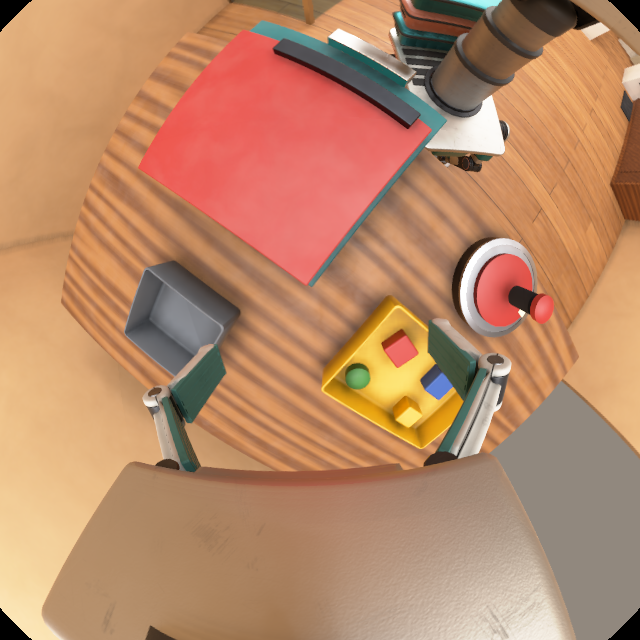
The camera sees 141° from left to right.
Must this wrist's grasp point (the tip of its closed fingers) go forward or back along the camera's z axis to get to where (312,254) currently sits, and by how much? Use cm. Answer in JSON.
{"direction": "forward", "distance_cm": 12.1}

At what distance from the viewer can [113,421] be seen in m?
0.680

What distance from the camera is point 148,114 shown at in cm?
33.7

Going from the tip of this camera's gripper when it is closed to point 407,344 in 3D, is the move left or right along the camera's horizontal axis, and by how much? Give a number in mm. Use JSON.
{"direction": "right", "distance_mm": 153}

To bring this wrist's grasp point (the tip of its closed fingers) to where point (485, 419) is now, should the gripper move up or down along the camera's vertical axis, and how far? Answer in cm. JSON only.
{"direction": "down", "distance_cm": 1.8}

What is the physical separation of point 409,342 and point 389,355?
4.3 centimetres

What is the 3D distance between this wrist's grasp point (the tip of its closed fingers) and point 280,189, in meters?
0.199

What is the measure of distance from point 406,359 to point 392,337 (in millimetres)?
48

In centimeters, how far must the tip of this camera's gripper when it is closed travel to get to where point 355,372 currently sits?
31.7

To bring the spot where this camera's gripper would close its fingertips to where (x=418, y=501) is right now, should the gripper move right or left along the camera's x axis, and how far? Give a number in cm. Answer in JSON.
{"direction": "right", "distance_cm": 1.7}

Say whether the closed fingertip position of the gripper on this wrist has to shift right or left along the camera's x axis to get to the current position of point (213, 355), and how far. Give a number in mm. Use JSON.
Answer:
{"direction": "left", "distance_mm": 73}

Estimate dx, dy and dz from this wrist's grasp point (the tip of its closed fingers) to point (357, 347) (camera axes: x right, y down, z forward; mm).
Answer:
(60, 25, 244)

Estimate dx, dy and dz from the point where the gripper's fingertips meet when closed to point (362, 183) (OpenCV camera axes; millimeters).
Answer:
(47, -172, 90)

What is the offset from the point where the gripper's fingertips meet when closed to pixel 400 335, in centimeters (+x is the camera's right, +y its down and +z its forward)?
(14.2, 0.8, 27.3)

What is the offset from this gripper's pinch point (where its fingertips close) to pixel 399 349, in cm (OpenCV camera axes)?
(14.0, 3.3, 27.1)

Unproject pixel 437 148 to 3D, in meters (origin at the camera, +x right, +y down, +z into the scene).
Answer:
(0.329, -0.480, 0.564)

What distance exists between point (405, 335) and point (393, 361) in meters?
0.053

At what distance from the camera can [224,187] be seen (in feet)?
0.880

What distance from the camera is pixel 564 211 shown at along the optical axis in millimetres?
1015

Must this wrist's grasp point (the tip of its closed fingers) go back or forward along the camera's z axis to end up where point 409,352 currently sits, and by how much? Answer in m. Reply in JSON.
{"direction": "forward", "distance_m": 0.273}
